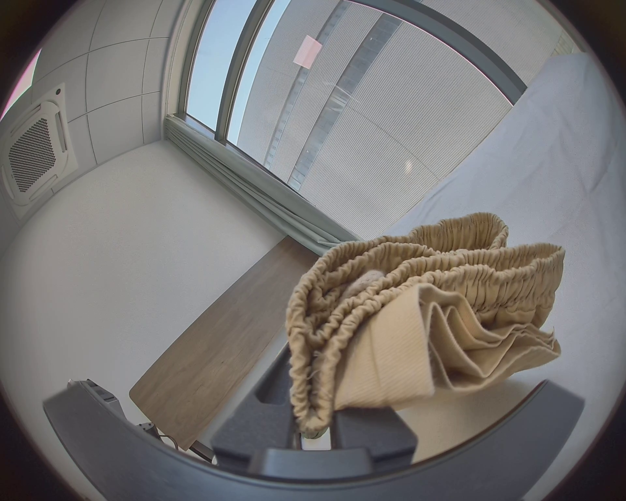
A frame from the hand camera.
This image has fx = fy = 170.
**How far off is the surface at column 455, row 170 from whoever took this picture?
(1) 35.1 cm (2) 56.8 cm (3) 91.9 cm (4) 148.8 cm**
2

**How far off is the surface at column 184, row 378 from whoever took this picture?
(1) 56.3 cm (2) 30.8 cm**
1

**How far off is the surface at column 379, row 133 from whoever took this picture?
(1) 43.3 cm (2) 12.8 cm (3) 79.6 cm (4) 23.5 cm**
3

**How far off is the surface at column 223, row 207 from whoever took this picture?
(1) 127.1 cm (2) 45.9 cm (3) 76.4 cm**
1

**How far off is the surface at column 407, row 122 from whoever took this picture?
(1) 15.2 cm (2) 69.0 cm (3) 32.3 cm**
2

